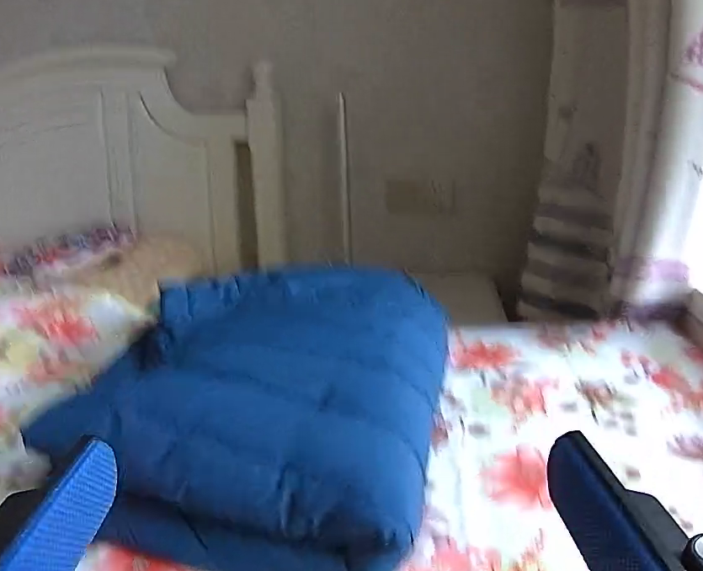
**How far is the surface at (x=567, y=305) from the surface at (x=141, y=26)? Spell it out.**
One thousand two hundred forty-seven millimetres.

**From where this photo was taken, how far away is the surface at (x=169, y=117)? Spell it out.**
One thousand two hundred thirty-two millimetres.

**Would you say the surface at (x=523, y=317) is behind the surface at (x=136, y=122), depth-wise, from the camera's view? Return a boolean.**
False

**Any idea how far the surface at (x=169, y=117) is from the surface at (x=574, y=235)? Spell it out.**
One thousand two millimetres.

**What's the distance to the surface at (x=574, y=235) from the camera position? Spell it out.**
Nine hundred twenty-one millimetres.

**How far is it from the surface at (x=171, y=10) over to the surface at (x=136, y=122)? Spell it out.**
Three hundred eighteen millimetres.

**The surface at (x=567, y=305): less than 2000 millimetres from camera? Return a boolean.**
True

